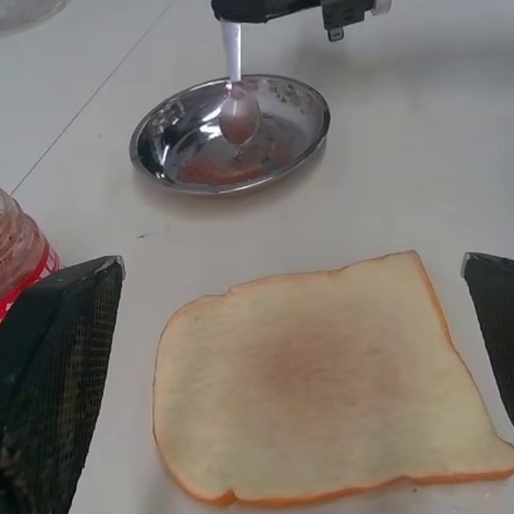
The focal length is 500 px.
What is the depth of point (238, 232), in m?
0.30
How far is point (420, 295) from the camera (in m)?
0.23
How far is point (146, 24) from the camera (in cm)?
57.1
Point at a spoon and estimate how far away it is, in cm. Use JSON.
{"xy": [241, 116], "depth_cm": 35.2}
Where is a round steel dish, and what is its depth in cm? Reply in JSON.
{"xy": [179, 148], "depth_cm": 36.3}
